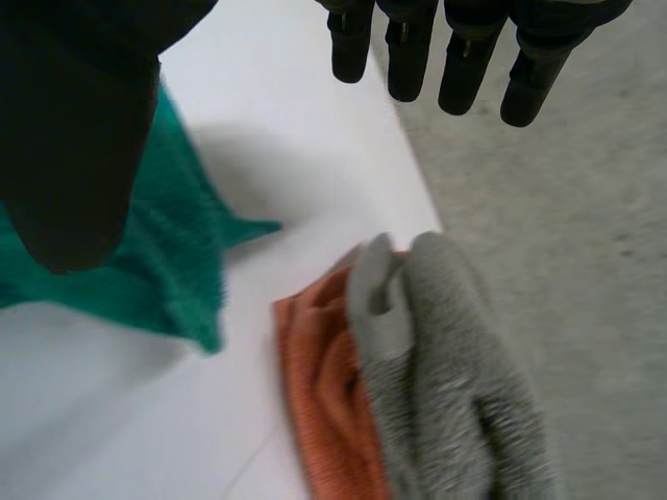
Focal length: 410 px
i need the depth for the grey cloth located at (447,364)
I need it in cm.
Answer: 15.0
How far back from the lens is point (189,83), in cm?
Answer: 24.2
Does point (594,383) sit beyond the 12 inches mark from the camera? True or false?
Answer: true
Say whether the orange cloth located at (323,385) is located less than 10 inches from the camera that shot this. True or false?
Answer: true
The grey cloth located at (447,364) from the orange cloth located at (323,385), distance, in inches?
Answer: 3.3
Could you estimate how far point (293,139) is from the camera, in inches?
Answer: 12.6
